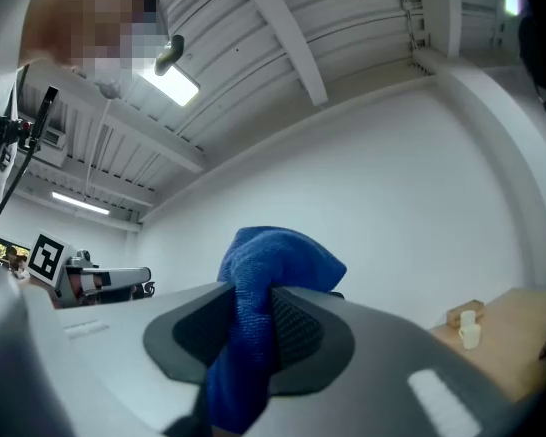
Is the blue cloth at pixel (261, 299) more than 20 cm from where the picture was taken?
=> No.
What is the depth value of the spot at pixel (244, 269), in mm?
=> Seen from the camera, the spot at pixel (244, 269) lies at a depth of 103 mm.
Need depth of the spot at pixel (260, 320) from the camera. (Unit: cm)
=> The spot at pixel (260, 320) sits 9.2 cm from the camera.
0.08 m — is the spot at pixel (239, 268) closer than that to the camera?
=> No.
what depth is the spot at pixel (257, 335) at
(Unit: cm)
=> From where the picture was taken, the spot at pixel (257, 335) is about 8.8 cm away.
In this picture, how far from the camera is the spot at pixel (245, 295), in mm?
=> Looking through the camera, the spot at pixel (245, 295) is about 97 mm away.
